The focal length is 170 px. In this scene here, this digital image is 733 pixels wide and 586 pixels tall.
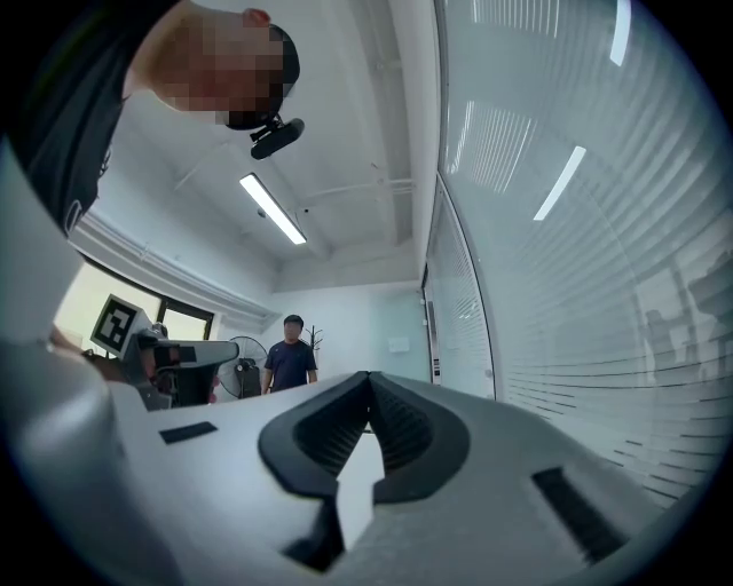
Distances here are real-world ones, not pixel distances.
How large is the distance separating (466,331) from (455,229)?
0.590 m

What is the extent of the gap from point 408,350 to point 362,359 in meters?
0.694

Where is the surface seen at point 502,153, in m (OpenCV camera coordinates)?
(0.410, -0.415, 0.360)

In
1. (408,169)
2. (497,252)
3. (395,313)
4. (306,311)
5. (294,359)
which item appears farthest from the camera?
(306,311)

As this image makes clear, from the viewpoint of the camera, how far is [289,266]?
11.963 feet

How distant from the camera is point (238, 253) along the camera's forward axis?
2.664 metres

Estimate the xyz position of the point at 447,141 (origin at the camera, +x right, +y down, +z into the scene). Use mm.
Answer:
(441, -822, 725)

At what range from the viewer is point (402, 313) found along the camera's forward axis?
103.56 inches

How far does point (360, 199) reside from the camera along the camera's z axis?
238.1 cm

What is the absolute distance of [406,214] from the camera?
2.659 meters

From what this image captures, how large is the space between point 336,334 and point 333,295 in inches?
27.74

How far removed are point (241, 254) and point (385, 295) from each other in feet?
8.818

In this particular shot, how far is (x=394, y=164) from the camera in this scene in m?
1.851

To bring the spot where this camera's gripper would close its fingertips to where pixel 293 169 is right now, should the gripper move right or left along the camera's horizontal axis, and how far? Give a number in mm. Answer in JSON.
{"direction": "left", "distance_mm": 925}

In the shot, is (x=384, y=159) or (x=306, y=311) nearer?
(x=384, y=159)

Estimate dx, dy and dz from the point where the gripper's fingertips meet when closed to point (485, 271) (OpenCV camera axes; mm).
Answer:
(491, -130, 522)

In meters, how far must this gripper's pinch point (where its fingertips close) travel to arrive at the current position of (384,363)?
2.527

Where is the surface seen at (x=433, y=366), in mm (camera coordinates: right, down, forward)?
(941, 1080, 2243)

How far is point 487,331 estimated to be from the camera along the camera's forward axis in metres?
0.615

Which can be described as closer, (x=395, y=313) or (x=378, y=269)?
(x=395, y=313)

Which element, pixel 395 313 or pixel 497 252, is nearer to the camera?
pixel 497 252

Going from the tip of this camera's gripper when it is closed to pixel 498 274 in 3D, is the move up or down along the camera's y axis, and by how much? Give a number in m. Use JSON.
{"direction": "up", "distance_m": 0.112}

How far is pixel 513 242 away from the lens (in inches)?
16.61

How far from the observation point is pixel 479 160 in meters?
0.500

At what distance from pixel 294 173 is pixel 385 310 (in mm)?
2354

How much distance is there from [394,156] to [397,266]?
1731 millimetres

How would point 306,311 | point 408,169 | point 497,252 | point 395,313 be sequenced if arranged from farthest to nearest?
point 306,311
point 395,313
point 408,169
point 497,252
